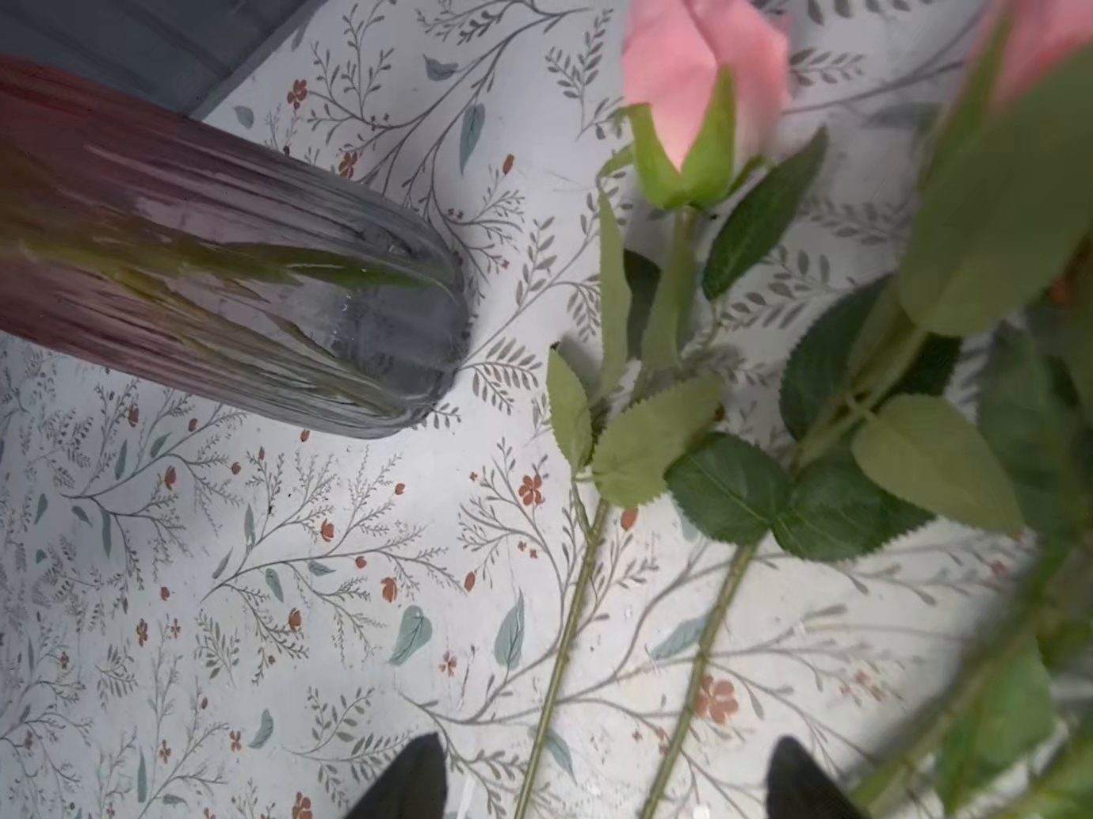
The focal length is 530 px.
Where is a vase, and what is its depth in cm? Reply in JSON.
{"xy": [75, 215], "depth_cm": 13.8}
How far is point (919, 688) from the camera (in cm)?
16.0
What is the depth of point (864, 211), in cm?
17.6
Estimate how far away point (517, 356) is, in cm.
23.8
